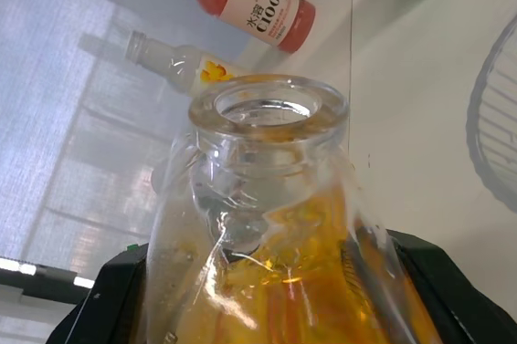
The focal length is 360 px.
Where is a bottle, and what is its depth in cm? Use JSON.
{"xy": [191, 69], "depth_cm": 45.5}
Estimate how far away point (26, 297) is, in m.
0.60
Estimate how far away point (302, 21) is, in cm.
42.2
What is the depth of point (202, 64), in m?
0.46
